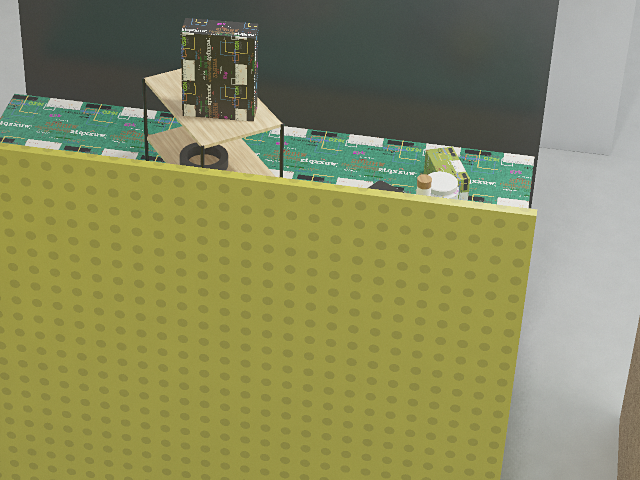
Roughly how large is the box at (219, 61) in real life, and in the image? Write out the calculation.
True size ~ 21.3 cm
Edges: (219, 21), (219, 118)
Size in pixels = 118 - 21 = 97 px
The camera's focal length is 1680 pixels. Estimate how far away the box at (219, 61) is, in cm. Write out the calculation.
Depth = focal length * true size / size in pixels = 1680 * 21.3 / 97 = 368.9 cm
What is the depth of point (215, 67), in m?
3.48
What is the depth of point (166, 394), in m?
3.42
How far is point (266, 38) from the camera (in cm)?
409.6
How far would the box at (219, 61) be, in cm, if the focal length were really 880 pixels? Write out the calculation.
Depth = focal length * true size / size in pixels = 880 * 21.3 / 97 = 193.2 cm
